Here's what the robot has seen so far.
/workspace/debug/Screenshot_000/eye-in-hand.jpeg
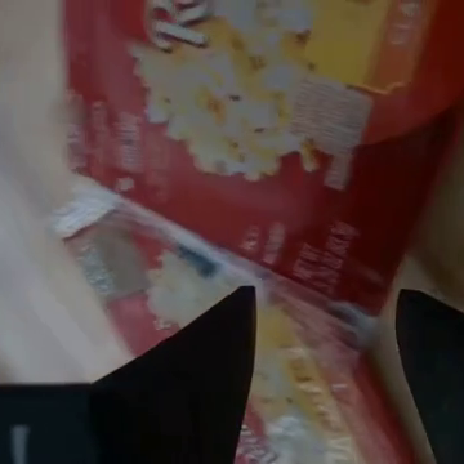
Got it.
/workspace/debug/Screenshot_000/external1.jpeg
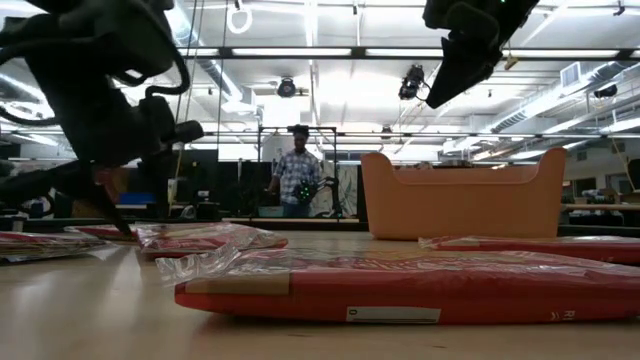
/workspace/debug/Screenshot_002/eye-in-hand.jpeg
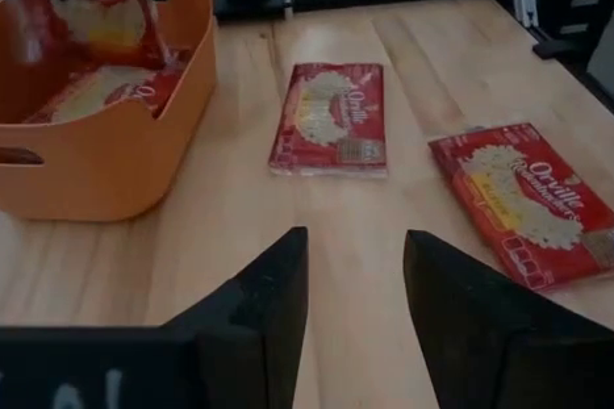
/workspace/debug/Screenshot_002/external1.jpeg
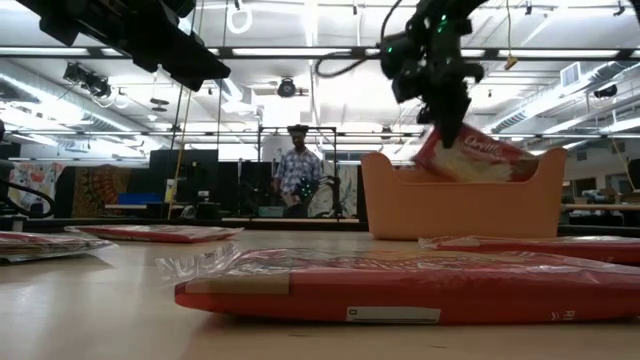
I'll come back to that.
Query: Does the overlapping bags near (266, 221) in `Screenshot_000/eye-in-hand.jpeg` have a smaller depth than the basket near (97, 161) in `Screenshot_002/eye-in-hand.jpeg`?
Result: Yes.
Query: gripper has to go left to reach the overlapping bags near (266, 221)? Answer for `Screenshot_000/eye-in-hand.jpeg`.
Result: Yes.
